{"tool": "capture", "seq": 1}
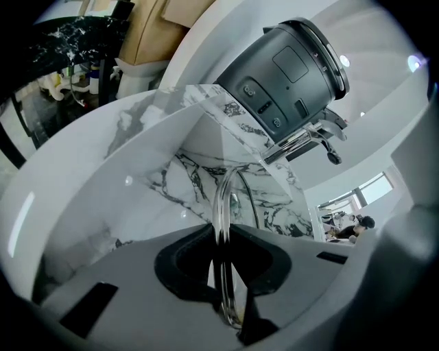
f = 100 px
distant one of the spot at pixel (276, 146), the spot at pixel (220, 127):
the spot at pixel (276, 146)
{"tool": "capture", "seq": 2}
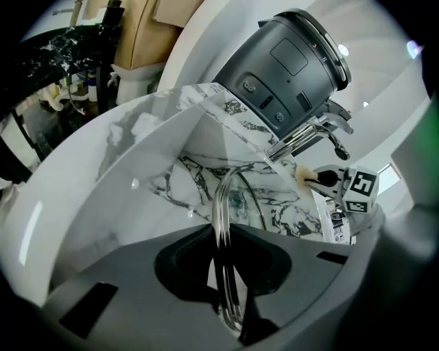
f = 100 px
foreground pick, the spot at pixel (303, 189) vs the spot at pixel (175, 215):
the spot at pixel (175, 215)
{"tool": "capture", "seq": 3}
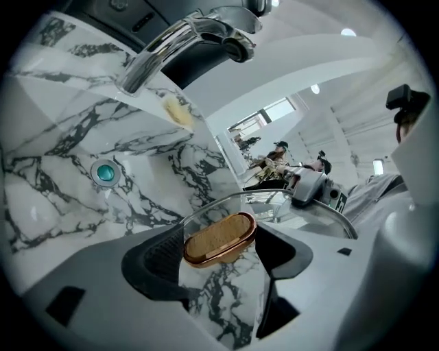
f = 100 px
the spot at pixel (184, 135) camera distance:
26.4 cm
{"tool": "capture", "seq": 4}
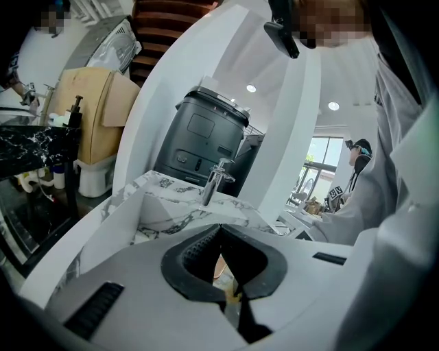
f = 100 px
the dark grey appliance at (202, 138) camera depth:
67.9 cm
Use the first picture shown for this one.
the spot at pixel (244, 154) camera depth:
23.6 cm
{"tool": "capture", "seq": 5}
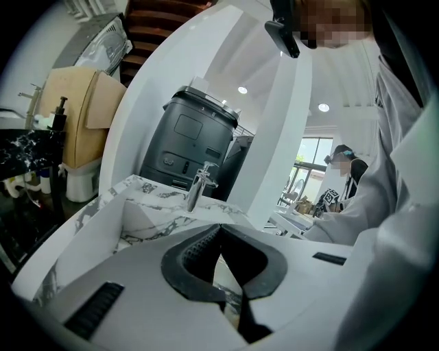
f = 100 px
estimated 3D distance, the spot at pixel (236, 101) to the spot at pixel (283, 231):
483.9 cm
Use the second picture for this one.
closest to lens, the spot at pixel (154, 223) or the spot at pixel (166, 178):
the spot at pixel (154, 223)
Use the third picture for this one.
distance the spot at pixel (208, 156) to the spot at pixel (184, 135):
8.8 cm
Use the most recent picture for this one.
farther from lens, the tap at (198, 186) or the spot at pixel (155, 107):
the spot at pixel (155, 107)
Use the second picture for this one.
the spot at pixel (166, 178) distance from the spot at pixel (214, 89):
19.9 cm
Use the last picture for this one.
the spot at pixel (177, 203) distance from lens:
35.2 cm
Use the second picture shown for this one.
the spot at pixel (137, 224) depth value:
13.9 cm
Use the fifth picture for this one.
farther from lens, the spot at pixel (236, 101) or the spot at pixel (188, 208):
the spot at pixel (236, 101)
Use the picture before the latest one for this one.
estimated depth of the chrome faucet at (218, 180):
35.2 cm
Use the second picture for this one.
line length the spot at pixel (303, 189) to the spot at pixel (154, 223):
45.0 cm
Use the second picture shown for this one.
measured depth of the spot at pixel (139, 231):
13.5 cm
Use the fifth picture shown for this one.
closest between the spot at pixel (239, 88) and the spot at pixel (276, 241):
the spot at pixel (276, 241)
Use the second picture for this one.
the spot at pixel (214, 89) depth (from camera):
15.3 cm
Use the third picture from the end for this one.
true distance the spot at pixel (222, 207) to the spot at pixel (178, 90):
33.3 cm
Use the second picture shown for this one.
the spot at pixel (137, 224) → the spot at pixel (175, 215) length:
7.0 cm
